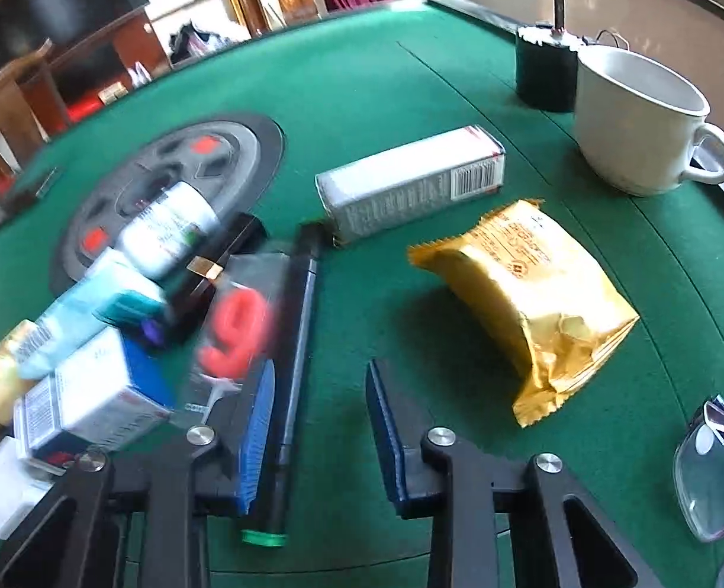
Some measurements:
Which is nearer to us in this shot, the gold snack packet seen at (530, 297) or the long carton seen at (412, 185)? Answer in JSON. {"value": "gold snack packet"}
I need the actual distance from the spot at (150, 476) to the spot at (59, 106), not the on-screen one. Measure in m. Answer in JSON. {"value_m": 1.248}
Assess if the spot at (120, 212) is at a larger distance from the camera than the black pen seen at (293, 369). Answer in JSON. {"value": true}
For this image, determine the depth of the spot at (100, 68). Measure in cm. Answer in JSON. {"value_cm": 148.3}
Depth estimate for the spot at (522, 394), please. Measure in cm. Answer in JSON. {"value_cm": 11.0}
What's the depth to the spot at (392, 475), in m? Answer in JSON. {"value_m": 0.075}
